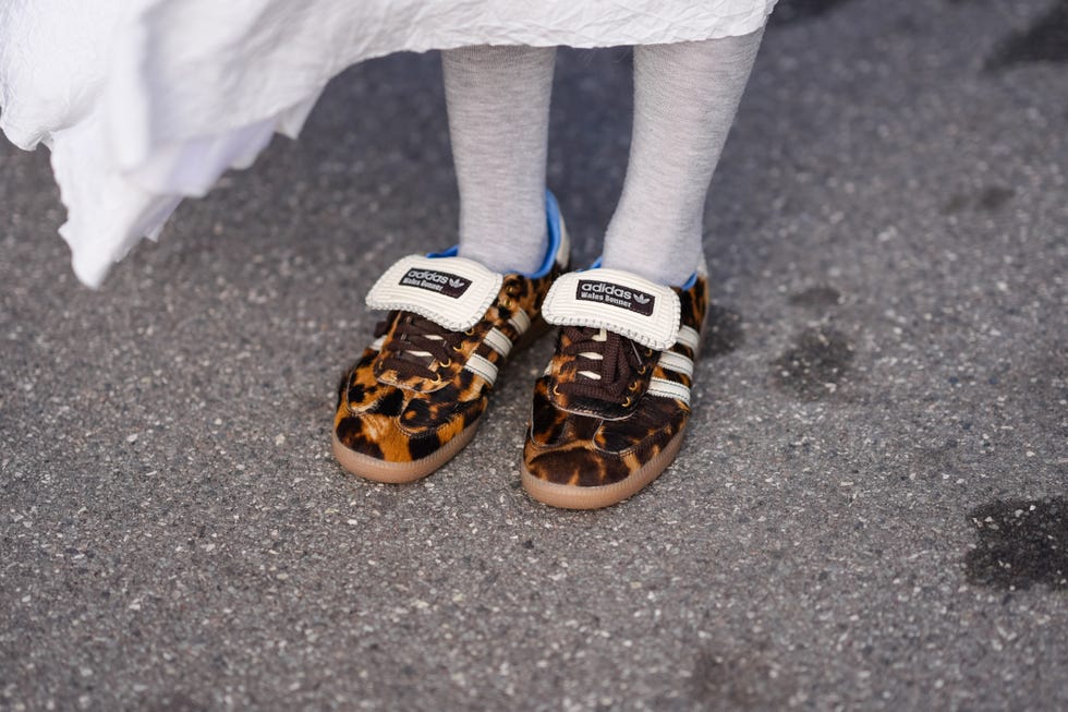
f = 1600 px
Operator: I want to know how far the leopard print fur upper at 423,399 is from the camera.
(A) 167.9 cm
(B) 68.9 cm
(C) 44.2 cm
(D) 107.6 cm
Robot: (D)
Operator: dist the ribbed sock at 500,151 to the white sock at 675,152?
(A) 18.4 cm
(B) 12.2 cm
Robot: (B)
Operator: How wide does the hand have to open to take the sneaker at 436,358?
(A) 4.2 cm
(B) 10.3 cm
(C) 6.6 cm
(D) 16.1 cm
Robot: (B)
